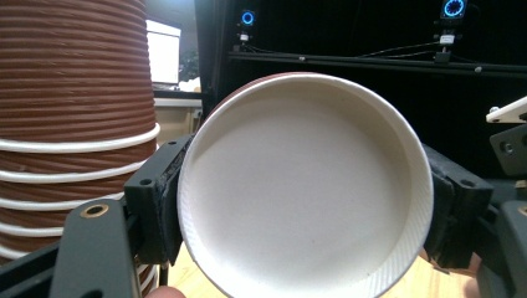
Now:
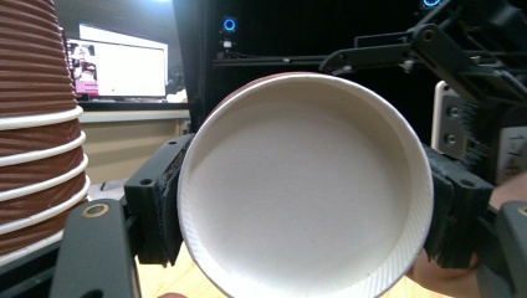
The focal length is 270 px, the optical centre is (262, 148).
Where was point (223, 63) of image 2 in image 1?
[238, 56]
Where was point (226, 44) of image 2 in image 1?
[243, 37]
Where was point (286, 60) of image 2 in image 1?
[302, 58]
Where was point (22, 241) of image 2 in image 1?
hidden
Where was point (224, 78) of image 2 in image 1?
[238, 71]
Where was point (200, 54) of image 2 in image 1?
[216, 45]
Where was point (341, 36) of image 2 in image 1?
[358, 39]
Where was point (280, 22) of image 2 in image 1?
[298, 20]
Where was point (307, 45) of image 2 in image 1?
[324, 45]
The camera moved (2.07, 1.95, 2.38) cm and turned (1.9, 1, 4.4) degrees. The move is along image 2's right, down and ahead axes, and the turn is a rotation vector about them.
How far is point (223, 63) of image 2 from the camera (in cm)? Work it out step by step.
In image 1: (238, 56)
Lens distortion: small
With the camera's turn undone = (238, 56) rotated by (-1.9, -1, -4.4) degrees = (227, 68)
Disparity in y = 68 − 63 = 5 px, too small to triangulate
Depth by eye ≈ 143.4 cm
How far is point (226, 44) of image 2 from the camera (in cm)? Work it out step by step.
In image 1: (243, 37)
Lens distortion: small
With the camera's turn undone = (243, 37) rotated by (-1.9, -1, -4.4) degrees = (231, 49)
Disparity in x = 231 − 226 = 5 px, too small to triangulate
Depth by eye ≈ 143.0 cm
